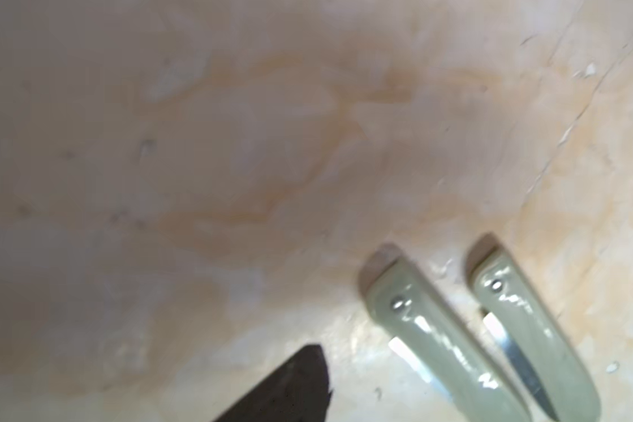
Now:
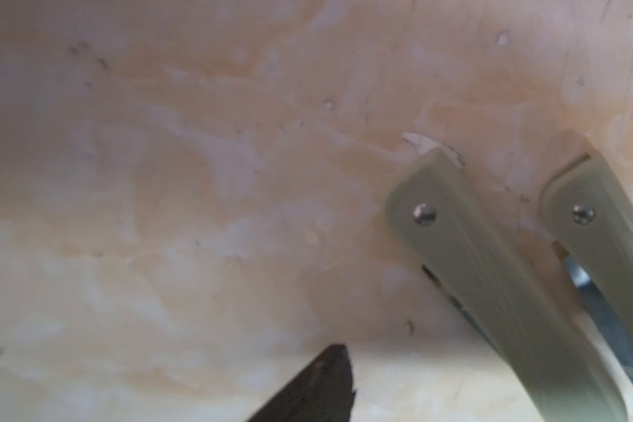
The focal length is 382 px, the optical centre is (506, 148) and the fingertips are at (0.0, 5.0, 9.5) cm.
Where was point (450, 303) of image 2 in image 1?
[412, 365]
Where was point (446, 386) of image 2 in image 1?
out of view
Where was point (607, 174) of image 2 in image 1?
[508, 257]
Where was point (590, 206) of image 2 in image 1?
[499, 279]
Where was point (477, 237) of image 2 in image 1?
[433, 313]
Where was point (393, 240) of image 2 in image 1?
[371, 326]
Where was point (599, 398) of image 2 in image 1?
[514, 414]
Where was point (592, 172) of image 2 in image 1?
[499, 258]
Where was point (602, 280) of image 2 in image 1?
[510, 327]
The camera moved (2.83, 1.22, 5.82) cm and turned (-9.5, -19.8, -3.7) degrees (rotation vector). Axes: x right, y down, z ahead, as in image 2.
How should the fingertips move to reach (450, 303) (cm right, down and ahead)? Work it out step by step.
Match in image 1: (412, 365)
Lens distortion: small
With the camera's turn undone = (412, 365) rotated by (9.5, 19.8, 3.7) degrees = (538, 281)
Shift in x = 538 − 450 = 88 px
Pixels from centre = 538 − 506 = 32 px
Depth = (focal length × move right − pixels from centre × move ahead) ÷ shift = (382 × 2.83 − 32 × 5.82) ÷ 88 = (1081.06 − 186.24) ÷ 88 = 894.82 ÷ 88 = 10.2 cm
Right of the camera ≈ -1.5 cm
Down from the camera ≈ 3.9 cm
From the fingertips = (right, down, depth) − fingertips = (-1.5, 3.9, 10.2) − (0.0, 5.0, 9.5) = (-1.5, -1.1, 0.7) cm
Would the fingertips close on that exact spot? maybe
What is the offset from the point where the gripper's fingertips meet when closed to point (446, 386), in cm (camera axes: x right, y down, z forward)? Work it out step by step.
Match in image 1: out of view, so can't triangulate
Depth ≈ 11.4 cm
Right of the camera ≈ -1.8 cm
Down from the camera ≈ 6.7 cm
From the fingertips = (right, down, depth) − fingertips = (-1.8, 6.7, 11.4) − (0.0, 5.0, 9.5) = (-1.8, 1.7, 1.9) cm
Would the fingertips close on that exact spot? no
